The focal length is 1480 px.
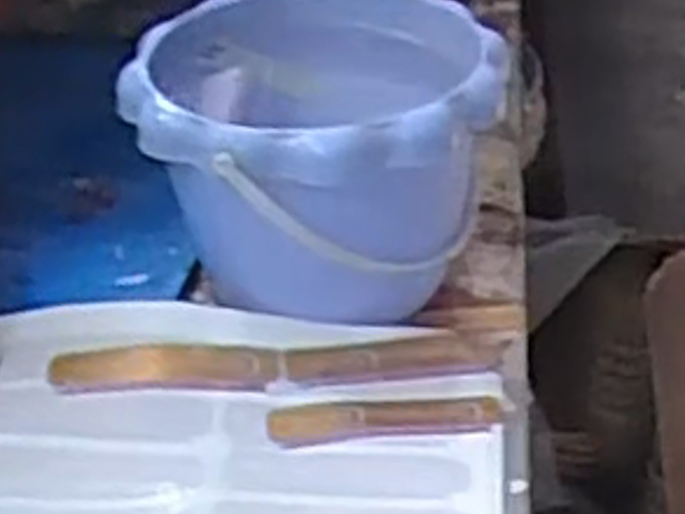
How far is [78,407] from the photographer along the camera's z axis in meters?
0.575

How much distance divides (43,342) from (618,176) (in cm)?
83.5

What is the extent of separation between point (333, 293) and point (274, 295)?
1.23 inches

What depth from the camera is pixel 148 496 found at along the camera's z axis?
54.7cm

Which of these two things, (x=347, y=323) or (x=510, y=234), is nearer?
(x=347, y=323)

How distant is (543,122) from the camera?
1.376 m

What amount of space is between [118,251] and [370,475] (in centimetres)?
19.7

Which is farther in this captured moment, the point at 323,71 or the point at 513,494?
the point at 323,71

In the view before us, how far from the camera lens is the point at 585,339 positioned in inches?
51.49

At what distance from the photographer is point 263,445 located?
1.869 feet

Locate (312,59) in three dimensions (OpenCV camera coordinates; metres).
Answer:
(-0.013, -0.087, 0.662)

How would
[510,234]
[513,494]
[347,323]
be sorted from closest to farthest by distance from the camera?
[513,494], [347,323], [510,234]

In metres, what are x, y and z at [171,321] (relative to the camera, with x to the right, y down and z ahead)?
(-0.070, 0.026, 0.604)

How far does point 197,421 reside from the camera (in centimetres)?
57.6

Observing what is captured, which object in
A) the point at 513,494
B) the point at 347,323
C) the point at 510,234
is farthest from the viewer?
the point at 510,234

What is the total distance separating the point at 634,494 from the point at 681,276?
0.580ft

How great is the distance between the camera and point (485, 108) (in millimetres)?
590

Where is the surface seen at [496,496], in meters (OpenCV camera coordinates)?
(0.057, 0.088, 0.539)

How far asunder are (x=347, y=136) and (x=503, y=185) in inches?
8.28

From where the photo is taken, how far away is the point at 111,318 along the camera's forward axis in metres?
0.608

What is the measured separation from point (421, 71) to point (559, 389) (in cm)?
71.8

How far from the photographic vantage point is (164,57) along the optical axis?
645 millimetres
